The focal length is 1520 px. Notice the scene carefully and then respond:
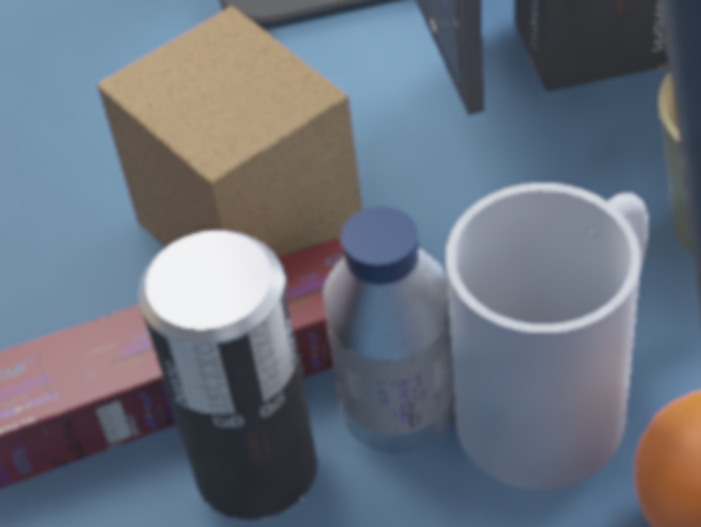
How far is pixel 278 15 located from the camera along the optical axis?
33.63 inches

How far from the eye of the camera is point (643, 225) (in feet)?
2.13

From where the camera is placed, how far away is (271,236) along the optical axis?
70.6 centimetres

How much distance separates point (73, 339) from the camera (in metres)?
0.68

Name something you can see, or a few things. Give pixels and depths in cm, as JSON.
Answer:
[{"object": "box", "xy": [234, 141], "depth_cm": 67.1}, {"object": "mug", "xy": [541, 376], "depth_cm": 59.0}, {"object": "can", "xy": [231, 371], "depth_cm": 57.3}, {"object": "bottle", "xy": [390, 334], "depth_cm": 61.0}]

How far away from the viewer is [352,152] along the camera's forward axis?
27.98 inches

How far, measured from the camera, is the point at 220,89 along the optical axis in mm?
693
